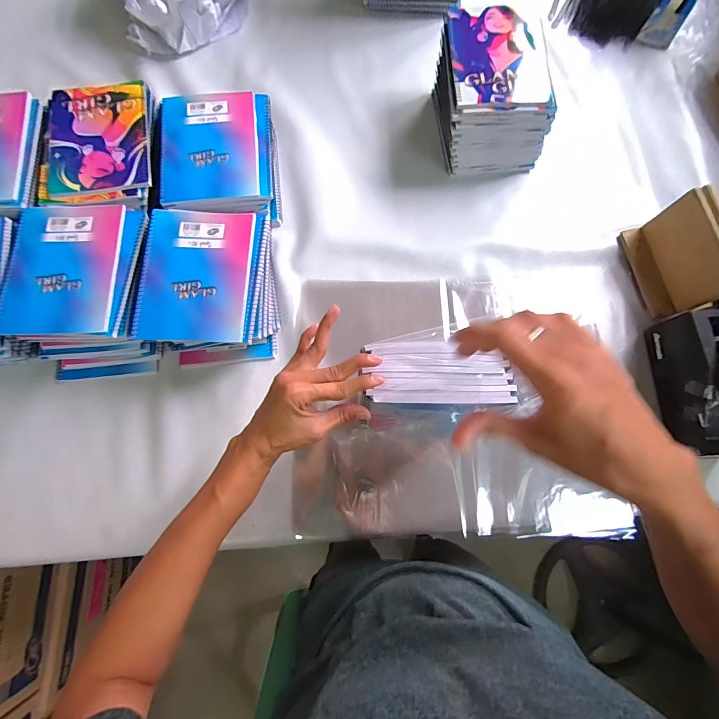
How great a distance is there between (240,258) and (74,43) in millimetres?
680

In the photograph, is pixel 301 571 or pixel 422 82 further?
pixel 301 571

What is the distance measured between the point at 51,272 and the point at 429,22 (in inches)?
33.43

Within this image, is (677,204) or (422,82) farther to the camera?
(422,82)

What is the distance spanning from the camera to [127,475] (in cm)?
53.8

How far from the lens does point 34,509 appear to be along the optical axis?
52.4 centimetres

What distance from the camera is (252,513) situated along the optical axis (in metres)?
0.50

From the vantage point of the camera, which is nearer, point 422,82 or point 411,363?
point 411,363

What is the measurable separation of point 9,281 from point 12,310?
0.04 metres

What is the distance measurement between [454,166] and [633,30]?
50.5 centimetres

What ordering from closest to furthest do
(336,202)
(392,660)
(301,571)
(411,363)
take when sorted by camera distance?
(392,660) < (411,363) < (336,202) < (301,571)

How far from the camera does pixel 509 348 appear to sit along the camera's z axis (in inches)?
8.03

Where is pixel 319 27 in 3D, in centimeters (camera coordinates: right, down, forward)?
(-8.3, -68.8, 75.4)

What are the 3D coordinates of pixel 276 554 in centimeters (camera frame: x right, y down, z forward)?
(-27.8, 65.8, 122.5)

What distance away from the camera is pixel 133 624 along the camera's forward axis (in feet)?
0.93

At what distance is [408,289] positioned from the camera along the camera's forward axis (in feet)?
2.02

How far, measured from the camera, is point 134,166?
55.9cm

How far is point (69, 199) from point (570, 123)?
89.3 cm

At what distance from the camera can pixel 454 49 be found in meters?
0.59

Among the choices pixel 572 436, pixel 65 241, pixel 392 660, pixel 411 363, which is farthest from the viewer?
pixel 65 241

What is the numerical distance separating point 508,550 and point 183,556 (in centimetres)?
140.9

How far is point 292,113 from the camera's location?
70.0 centimetres

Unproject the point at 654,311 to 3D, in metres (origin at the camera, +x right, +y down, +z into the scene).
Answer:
(0.485, -0.078, 0.597)
